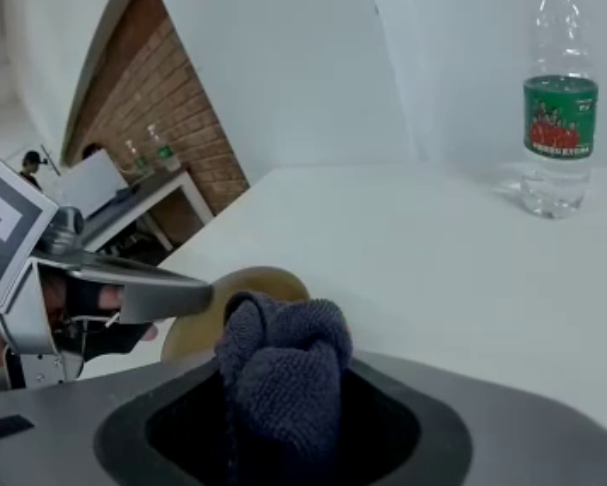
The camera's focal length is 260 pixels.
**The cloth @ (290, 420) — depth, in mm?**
68

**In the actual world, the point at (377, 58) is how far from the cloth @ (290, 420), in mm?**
372

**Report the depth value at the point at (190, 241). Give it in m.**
0.410

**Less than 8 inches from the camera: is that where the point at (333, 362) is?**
Yes

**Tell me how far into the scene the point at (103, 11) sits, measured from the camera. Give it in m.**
0.527

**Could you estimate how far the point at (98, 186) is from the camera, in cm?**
106.3

